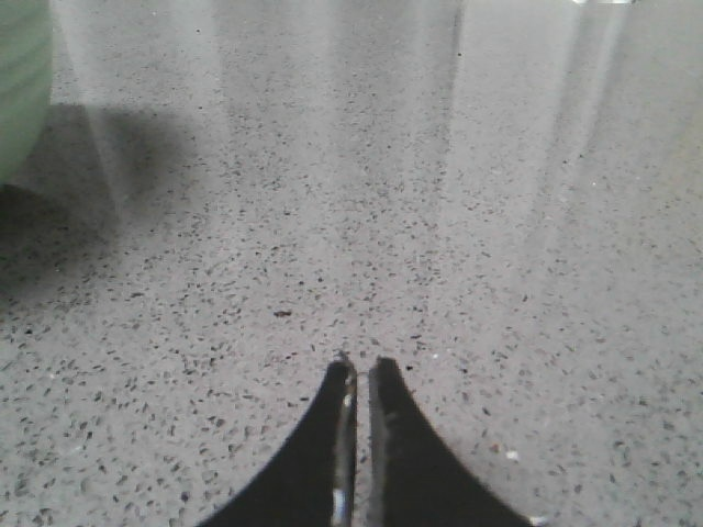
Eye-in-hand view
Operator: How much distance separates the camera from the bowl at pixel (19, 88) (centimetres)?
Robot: Looks like 19.1cm.
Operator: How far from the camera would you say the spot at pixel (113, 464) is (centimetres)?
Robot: Looks like 14.3cm.
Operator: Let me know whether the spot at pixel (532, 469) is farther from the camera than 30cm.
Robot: No
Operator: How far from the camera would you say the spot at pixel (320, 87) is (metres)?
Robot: I'd estimate 0.370m.
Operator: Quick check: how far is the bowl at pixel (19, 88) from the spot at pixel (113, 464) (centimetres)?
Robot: approx 13.5cm
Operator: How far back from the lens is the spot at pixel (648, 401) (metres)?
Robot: 0.162m.
